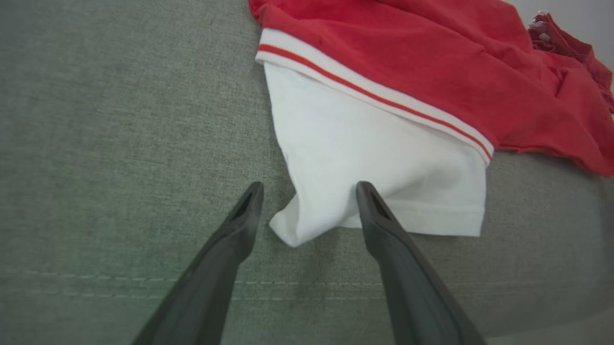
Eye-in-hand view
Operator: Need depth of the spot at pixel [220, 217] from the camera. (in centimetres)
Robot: 10.3 centimetres
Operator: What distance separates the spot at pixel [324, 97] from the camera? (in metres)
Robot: 0.127 metres
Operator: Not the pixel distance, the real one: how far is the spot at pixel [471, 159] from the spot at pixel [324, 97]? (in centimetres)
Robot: 9.8 centimetres
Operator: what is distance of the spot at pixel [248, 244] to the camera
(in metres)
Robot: 0.086 metres
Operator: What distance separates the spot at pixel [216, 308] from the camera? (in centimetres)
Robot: 6.5 centimetres
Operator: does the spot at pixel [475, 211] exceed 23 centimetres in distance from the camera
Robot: no
